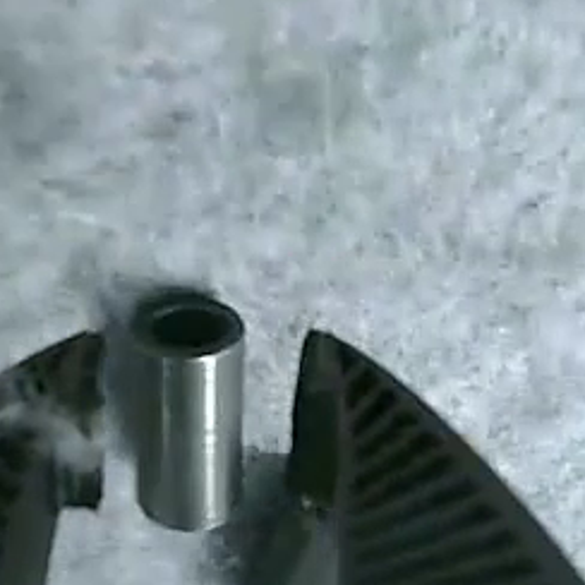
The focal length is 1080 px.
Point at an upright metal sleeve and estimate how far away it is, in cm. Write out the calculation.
Pixel: (188, 406)
Edges: (187, 293), (187, 528)
Size in the image = 528 − 293 = 235 px
Physical size ≈ 3.9 cm
Distance = focal length × physical size / size in the image = 1080 × 3.9 / 235 = 17.9 cm
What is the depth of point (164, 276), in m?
0.175
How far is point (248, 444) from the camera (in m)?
0.187
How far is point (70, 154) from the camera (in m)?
0.167
